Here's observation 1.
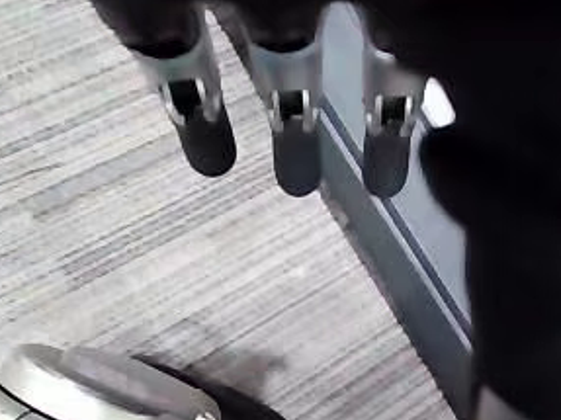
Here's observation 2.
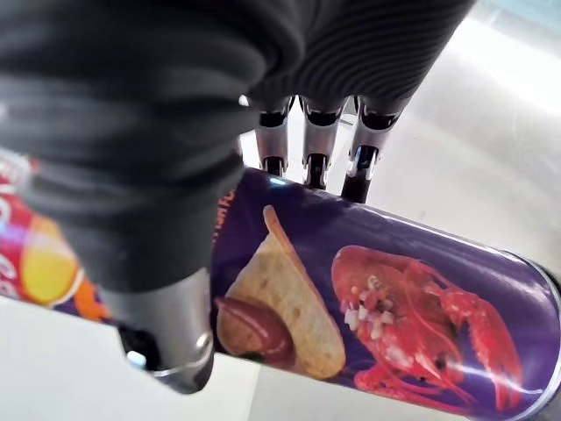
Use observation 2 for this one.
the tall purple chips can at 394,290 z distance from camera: 104 millimeters
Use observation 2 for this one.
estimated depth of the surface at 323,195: 113 millimeters
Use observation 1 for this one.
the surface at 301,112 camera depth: 173 millimeters
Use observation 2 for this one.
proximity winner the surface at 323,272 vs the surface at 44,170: The surface at 44,170
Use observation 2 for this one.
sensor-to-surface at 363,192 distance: 147 millimeters
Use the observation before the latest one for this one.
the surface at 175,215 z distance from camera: 597 millimeters
